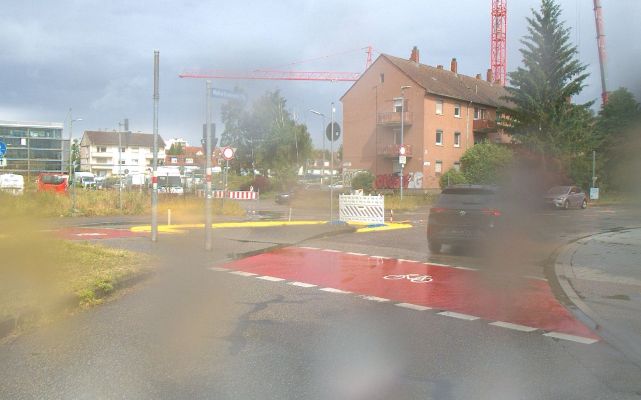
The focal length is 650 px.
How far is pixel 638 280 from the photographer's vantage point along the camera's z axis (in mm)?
10904

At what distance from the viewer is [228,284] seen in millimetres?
9712

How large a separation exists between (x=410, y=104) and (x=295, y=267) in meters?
49.3

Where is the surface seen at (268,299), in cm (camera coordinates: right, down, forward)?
(-69, 125, 857)

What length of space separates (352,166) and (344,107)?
568 centimetres

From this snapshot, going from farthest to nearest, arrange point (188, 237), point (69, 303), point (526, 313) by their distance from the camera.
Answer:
point (188, 237) → point (526, 313) → point (69, 303)

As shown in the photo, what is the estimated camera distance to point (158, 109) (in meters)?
16.1

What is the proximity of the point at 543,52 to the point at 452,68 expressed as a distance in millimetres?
11477

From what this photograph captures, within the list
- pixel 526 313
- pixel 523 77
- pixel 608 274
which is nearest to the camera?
pixel 526 313

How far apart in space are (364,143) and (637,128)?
29196 millimetres

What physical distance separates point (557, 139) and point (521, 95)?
5094 mm

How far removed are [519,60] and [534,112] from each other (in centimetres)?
491

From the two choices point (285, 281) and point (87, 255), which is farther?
point (87, 255)

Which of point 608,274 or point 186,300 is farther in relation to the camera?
point 608,274

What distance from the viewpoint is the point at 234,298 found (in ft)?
27.7

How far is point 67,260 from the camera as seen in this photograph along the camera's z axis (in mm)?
10733

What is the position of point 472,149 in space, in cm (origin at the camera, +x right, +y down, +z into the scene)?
(1410, -448, 5993)

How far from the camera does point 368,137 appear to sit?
62.3 m

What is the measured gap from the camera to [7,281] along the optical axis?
851cm

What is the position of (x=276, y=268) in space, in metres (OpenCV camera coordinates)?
(-0.81, 1.18, 11.81)

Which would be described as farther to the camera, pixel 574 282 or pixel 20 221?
pixel 20 221

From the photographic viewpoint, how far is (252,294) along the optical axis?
892 centimetres

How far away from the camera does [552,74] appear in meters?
61.2
